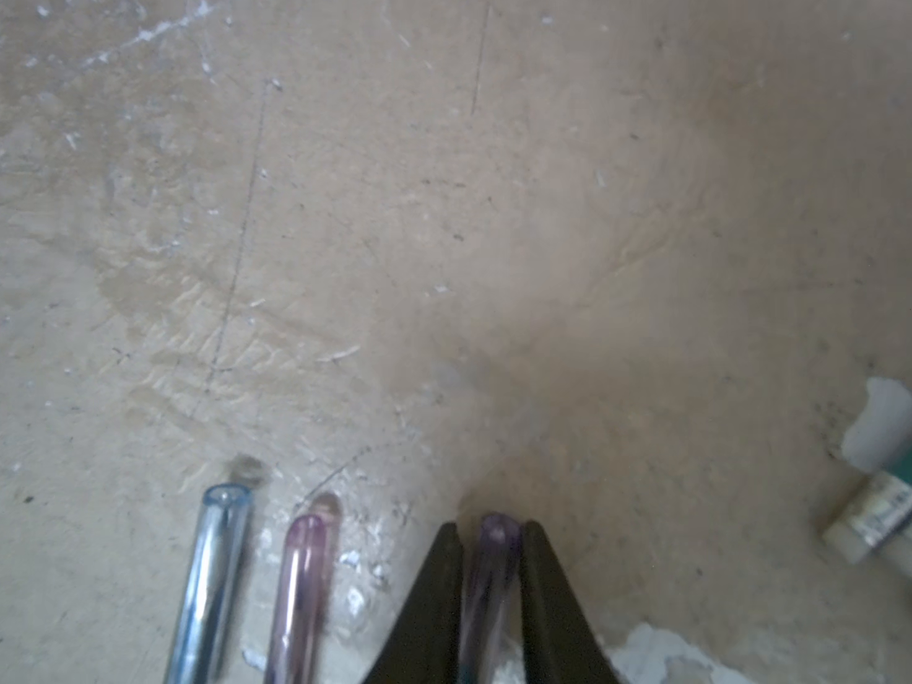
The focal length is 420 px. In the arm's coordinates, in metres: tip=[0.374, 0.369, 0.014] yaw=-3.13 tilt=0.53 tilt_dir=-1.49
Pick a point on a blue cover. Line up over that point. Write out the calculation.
Blue cover: at (214, 559)
Where the gripper would land: (490, 547)
Offset right in the picture: about -0.064 m
Offset up in the picture: about -0.003 m
Picture right, in the arm's axes = (cos(yaw), sin(yaw)) = (cos(-3.13), sin(-3.13)) = (-1.000, -0.012)
Picture up, in the arm's axes = (-sin(yaw), cos(yaw)) = (0.012, -1.000)
Move = offset right * picture right + offset up * picture up = -0.064 * (-1.000, -0.012) + (-0.003) * (0.012, -1.000) = (0.064, 0.004) m
Goal = tip + move = (0.374, 0.369) + (0.064, 0.004) = (0.438, 0.373) m
Length of the move = sqrt(0.064^2 + 0.004^2) = 0.064 m
Lined up before moving (within 0.02 m)? 0.064 >= 0.02, so no
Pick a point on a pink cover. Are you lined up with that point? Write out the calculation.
Pink cover: at (301, 577)
Where the gripper would land: (490, 547)
Offset right in the picture: about -0.044 m
Offset up in the picture: about -0.007 m
Picture right, in the arm's axes = (cos(yaw), sin(yaw)) = (cos(-3.13), sin(-3.13)) = (-1.000, -0.012)
Picture up, in the arm's axes = (-sin(yaw), cos(yaw)) = (0.012, -1.000)
Move = offset right * picture right + offset up * picture up = -0.044 * (-1.000, -0.012) + (-0.007) * (0.012, -1.000) = (0.044, 0.008) m
Goal = tip + move = (0.374, 0.369) + (0.044, 0.008) = (0.418, 0.377) m
Length of the move = sqrt(0.044^2 + 0.008^2) = 0.045 m
Lined up (within 0.02 m)? 0.045 >= 0.02, so no
